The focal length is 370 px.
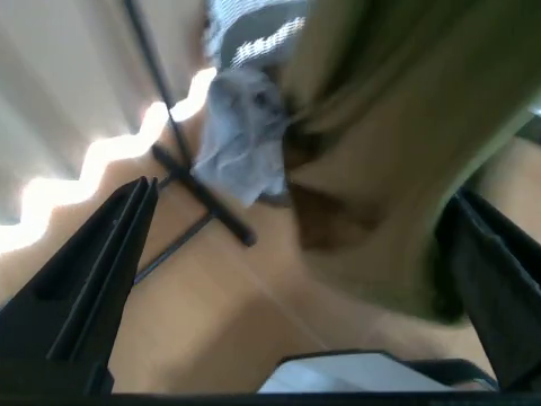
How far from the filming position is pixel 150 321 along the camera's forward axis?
827mm

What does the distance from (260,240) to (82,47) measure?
23.01 inches

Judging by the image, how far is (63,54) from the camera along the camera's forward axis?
737mm

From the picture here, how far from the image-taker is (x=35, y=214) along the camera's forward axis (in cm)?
89.7

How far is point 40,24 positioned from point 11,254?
543 mm

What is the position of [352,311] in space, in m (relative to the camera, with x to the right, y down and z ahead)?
(0.188, 0.251, 0.842)

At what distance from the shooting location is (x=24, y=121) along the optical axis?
755 millimetres

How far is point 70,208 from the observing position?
926 mm

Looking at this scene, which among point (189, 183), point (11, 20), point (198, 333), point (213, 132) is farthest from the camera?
point (189, 183)

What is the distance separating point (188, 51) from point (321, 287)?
2.305 feet

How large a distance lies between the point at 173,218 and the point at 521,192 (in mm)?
879

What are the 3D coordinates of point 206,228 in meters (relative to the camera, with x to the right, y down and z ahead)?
(-0.163, 0.066, 0.938)

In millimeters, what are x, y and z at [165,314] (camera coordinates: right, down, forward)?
(-243, 256, 836)

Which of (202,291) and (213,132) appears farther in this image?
(202,291)

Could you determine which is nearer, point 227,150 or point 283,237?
point 227,150

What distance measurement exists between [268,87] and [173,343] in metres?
0.617

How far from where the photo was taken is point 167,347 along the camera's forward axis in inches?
31.64

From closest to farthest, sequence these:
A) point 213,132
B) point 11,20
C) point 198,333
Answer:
point 213,132 → point 11,20 → point 198,333

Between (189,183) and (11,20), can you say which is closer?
(11,20)

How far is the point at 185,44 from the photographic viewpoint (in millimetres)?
953

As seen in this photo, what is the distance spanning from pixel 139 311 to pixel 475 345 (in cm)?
75.2

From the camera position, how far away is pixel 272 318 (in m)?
0.838

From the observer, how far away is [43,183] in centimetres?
89.4
